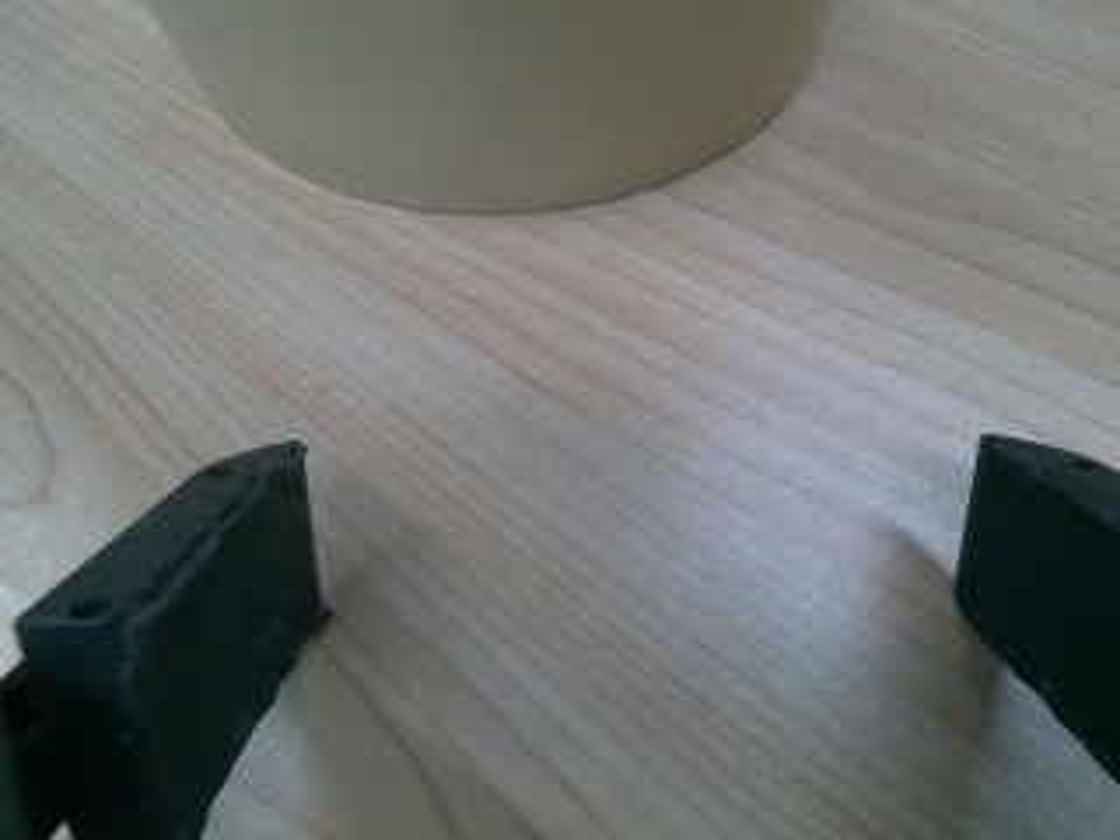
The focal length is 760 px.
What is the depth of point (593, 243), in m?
0.129
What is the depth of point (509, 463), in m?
0.109
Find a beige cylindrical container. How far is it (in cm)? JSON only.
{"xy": [474, 106], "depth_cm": 11.2}
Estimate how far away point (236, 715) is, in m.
0.066
